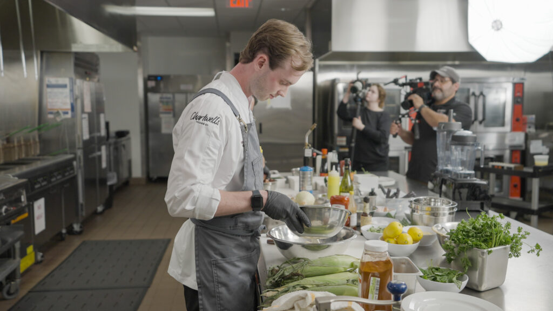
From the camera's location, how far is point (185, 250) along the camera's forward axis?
5.43ft

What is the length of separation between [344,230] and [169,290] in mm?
2264

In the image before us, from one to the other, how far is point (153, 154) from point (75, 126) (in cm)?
361

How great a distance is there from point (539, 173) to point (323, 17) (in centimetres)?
310

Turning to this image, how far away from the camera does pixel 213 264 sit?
1600 millimetres

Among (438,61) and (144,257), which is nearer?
(144,257)

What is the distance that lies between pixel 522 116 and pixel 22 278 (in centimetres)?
619

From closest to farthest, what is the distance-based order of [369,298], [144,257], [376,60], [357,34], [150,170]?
[369,298] → [144,257] → [357,34] → [376,60] → [150,170]

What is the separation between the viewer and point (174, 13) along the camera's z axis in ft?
22.7

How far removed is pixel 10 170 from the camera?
374 centimetres

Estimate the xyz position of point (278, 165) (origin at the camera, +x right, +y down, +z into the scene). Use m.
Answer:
(0.04, 0.17, 7.47)

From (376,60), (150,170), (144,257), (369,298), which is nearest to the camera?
(369,298)

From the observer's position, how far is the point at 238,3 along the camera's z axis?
561 centimetres

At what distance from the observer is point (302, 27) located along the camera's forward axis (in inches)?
325

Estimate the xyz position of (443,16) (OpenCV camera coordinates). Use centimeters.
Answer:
(201, -168, 532)

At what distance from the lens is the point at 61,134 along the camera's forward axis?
196 inches

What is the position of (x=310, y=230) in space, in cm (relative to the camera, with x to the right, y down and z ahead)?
(13, 28, 167)

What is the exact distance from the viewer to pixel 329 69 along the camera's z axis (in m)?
6.80

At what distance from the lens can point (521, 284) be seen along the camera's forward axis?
1.49 meters

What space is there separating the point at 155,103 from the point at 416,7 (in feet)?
17.2

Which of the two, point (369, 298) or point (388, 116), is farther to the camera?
point (388, 116)

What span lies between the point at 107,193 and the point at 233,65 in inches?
150
